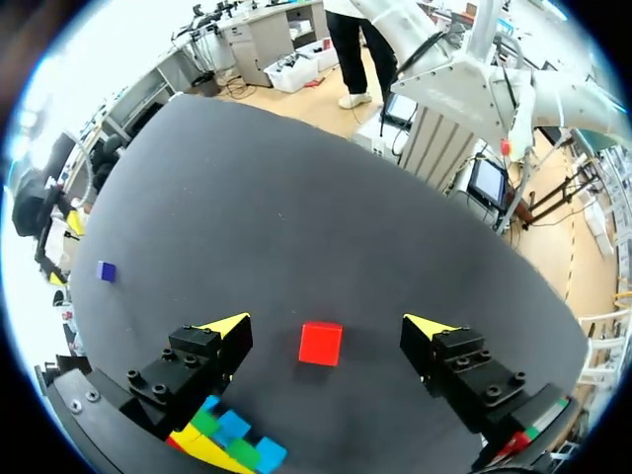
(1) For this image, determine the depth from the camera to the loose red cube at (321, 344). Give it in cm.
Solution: That's 14.5 cm.
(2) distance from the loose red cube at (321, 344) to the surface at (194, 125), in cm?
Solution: Around 40.6 cm, point to point.
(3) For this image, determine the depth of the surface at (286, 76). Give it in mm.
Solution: Roughly 1214 mm.
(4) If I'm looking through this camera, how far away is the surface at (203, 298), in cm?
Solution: Close to 19.4 cm.
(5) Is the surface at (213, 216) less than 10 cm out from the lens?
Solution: no
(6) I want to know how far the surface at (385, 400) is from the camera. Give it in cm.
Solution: Maybe 15.0 cm.
